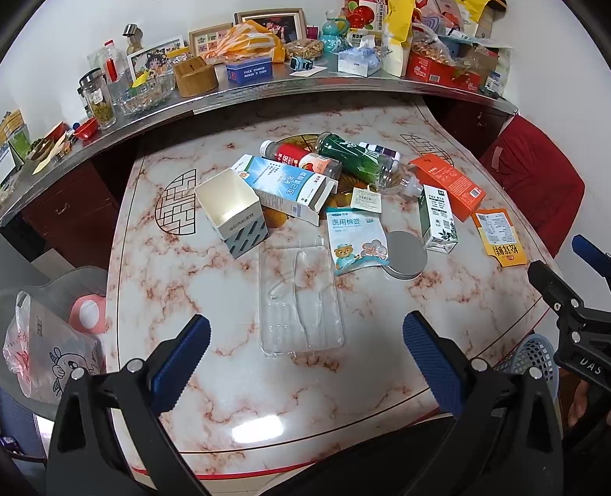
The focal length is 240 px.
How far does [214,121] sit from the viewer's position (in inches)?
23.95

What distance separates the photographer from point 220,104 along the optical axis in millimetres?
470

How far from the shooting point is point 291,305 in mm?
328

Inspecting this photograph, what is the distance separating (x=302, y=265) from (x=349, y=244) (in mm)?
81

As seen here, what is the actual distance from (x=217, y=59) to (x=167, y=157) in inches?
13.37

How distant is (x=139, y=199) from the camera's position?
0.449 metres

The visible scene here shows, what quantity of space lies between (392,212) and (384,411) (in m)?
0.334

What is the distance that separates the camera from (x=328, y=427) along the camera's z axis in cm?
23.4

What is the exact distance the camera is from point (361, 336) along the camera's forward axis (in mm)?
302

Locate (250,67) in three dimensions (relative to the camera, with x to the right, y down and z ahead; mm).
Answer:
(-134, -443, 451)

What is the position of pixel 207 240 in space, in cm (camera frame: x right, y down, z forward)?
(-16.7, -1.3, 38.6)

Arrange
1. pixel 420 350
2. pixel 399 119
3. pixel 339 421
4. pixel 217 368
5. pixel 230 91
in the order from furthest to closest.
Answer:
pixel 399 119, pixel 230 91, pixel 217 368, pixel 339 421, pixel 420 350

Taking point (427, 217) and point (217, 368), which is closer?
point (217, 368)

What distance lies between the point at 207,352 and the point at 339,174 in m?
0.384

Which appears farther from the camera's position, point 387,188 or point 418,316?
point 387,188

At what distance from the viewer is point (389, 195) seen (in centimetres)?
44.7

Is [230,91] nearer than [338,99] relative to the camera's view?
Yes

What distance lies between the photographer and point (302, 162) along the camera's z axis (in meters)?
0.432

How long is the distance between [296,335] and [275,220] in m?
0.199

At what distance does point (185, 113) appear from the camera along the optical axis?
0.451 metres

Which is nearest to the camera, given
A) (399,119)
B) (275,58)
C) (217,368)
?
(217,368)

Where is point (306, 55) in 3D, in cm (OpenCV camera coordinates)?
(0.4, -60.5, 56.7)

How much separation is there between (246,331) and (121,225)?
0.379 meters
